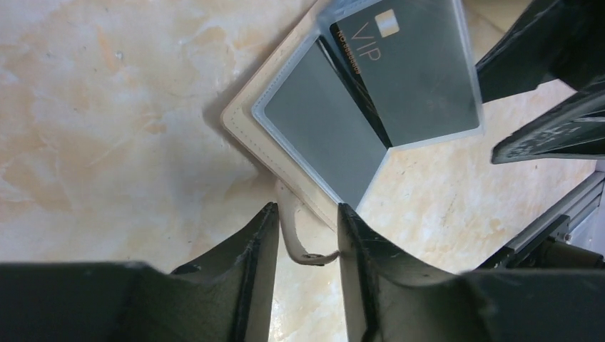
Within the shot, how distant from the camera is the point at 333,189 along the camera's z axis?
17.9cm

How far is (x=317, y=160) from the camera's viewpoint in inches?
6.62

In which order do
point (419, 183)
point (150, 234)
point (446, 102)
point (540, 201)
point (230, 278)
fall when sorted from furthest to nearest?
1. point (540, 201)
2. point (419, 183)
3. point (446, 102)
4. point (150, 234)
5. point (230, 278)

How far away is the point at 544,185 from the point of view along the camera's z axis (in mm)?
419

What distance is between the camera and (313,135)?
16.3 centimetres

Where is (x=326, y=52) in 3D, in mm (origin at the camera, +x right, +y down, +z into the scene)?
(10, -60, 156)

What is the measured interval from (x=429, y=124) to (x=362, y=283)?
0.12 m

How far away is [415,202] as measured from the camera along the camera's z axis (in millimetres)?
246

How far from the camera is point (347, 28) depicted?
150 mm

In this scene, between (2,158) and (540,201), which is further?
(540,201)

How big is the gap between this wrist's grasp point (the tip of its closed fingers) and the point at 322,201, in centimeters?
3.0

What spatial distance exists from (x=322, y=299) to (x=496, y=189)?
24.0cm

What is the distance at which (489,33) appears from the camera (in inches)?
10.13

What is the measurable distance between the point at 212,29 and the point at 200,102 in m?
0.03

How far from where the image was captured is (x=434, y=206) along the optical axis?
0.26 meters

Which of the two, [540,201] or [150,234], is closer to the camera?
[150,234]

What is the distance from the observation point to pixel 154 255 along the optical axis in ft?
0.45

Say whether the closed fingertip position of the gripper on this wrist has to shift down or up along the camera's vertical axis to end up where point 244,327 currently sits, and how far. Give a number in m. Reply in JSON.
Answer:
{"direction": "down", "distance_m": 0.018}

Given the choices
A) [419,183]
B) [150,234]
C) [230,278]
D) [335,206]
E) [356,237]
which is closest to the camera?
[230,278]

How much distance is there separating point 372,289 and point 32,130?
12.1cm

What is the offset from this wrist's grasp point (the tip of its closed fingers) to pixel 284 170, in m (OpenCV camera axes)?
(-0.012, -0.019, 0.010)

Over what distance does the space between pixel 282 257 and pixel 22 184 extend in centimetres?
12.1

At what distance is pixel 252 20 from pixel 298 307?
0.17 metres

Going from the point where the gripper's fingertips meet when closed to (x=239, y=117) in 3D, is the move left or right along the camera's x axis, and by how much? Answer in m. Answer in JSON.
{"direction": "left", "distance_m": 0.031}

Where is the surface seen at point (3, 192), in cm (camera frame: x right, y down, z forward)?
(-10.3, 0.7, 10.3)

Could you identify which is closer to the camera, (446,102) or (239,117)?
(239,117)

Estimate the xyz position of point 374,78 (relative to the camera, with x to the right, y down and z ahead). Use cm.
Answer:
(3.5, -5.0, 16.4)
